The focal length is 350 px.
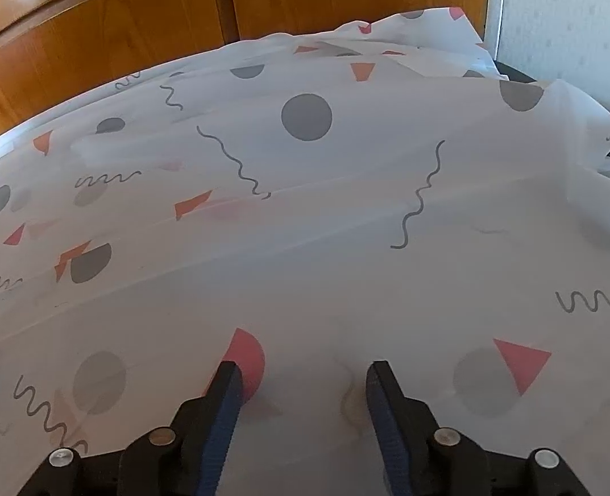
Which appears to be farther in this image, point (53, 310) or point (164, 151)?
point (164, 151)

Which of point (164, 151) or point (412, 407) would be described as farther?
point (164, 151)

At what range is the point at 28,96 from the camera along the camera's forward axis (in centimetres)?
31.4

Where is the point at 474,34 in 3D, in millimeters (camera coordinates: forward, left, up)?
(300, -185, 239)

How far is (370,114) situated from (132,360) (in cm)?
18.2

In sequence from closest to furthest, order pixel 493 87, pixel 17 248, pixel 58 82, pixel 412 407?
1. pixel 412 407
2. pixel 493 87
3. pixel 17 248
4. pixel 58 82

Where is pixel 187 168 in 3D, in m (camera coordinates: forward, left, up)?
(0.233, 0.082, 0.057)

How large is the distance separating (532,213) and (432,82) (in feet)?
0.318

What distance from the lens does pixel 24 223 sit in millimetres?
220

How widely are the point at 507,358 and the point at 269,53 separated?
1.257ft

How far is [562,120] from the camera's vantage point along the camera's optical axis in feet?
0.532

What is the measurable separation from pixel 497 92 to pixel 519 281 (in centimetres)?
11.3

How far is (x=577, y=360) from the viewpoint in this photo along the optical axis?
0.371ft

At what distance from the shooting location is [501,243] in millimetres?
161

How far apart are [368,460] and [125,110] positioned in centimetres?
31.9

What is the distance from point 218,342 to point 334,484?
73 millimetres

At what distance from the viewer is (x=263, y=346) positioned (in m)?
0.135

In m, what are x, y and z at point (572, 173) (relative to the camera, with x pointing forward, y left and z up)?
(0.168, -0.166, 0.050)

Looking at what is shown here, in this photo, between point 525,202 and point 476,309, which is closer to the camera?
point 476,309

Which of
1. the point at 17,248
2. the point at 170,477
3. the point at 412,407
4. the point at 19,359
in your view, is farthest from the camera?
the point at 17,248

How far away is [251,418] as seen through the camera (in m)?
0.114

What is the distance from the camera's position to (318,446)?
106 millimetres

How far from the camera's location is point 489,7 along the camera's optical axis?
15.51 inches
